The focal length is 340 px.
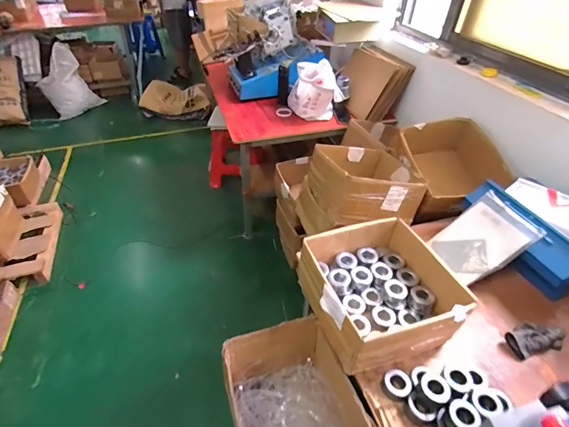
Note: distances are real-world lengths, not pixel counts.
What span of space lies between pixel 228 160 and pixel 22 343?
157.2 centimetres

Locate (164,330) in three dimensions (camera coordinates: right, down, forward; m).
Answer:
(-0.635, 0.614, 1.726)

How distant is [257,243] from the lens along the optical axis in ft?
6.817

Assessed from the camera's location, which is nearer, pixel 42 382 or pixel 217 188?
pixel 42 382

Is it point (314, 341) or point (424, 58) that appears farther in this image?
point (424, 58)

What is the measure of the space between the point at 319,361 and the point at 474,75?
1220 mm

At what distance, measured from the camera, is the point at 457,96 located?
1.516 m

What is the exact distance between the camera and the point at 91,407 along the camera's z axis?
142.1 centimetres

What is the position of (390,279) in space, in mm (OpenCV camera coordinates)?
(295, 184, 980)

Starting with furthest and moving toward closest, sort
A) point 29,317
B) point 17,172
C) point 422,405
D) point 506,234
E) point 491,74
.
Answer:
point 17,172 → point 29,317 → point 491,74 → point 506,234 → point 422,405

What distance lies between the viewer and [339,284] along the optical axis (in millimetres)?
972

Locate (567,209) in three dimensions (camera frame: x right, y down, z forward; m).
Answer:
(0.795, -0.010, 1.031)

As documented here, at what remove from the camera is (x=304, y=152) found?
2138 mm

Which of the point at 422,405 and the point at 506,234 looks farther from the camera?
the point at 506,234

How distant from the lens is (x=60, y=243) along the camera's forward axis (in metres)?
2.085

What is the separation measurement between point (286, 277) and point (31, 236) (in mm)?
1467

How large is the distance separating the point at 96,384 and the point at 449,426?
1437 millimetres

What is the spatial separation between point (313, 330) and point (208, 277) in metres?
1.071

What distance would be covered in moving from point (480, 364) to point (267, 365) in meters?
0.559

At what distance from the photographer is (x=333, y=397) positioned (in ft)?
3.314

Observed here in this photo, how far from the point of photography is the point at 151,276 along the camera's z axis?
1938 millimetres

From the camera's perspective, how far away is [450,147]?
1.416 metres

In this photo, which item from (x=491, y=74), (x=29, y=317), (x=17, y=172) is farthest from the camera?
(x=17, y=172)
